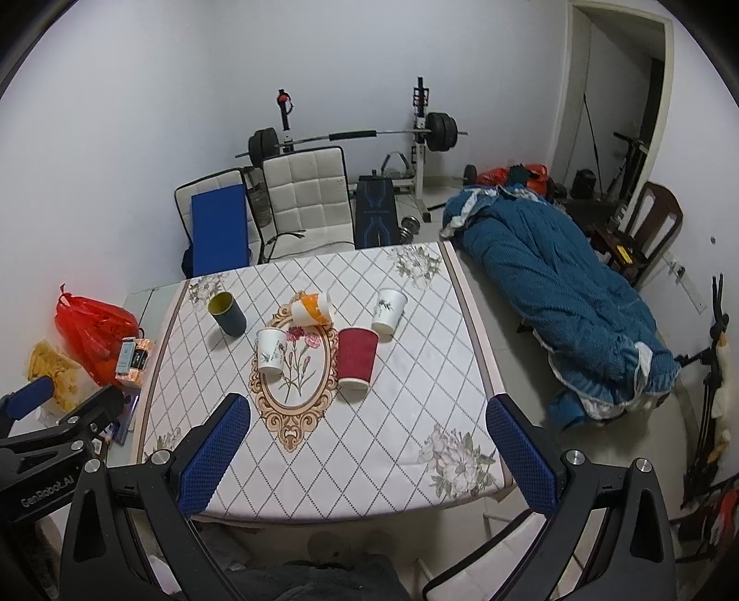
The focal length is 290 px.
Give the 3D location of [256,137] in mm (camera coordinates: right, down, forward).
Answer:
(-785, -1248, 1626)

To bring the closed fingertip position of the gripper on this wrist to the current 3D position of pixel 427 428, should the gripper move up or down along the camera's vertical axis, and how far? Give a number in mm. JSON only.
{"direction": "down", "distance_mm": 188}

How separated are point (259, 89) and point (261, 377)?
2.137 m

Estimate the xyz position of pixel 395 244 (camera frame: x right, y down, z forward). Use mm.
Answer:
(180, -451, 1792)

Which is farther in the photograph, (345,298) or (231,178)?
(231,178)

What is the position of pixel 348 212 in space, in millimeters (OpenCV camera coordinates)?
(-93, -524, 1399)

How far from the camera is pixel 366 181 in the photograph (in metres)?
2.128

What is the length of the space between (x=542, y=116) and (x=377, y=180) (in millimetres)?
1797

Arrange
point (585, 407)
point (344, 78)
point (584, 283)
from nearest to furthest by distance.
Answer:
point (585, 407)
point (584, 283)
point (344, 78)

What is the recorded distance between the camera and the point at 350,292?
0.749m

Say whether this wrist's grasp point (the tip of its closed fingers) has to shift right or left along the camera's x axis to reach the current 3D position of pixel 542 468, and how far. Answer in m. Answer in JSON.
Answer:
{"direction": "right", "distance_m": 0.053}

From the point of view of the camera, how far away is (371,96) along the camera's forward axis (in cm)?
173.5

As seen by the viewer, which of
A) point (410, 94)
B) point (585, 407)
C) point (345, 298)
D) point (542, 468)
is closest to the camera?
point (542, 468)

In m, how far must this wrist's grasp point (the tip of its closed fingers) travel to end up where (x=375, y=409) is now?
0.454

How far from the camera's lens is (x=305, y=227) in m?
1.428

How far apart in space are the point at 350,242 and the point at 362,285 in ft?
2.164

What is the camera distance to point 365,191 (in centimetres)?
206.4

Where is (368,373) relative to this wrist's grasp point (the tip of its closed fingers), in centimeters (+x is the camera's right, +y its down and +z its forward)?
(0.2, 8.0, 42.6)

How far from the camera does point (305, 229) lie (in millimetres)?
1438

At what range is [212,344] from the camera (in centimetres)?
67.1

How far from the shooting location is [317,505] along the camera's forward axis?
0.438 m

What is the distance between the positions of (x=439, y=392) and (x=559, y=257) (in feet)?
4.018

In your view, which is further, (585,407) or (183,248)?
(183,248)

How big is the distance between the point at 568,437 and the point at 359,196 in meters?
2.081

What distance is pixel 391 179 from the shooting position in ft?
7.382

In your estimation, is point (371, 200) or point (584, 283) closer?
point (584, 283)

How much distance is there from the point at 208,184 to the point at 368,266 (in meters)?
1.010
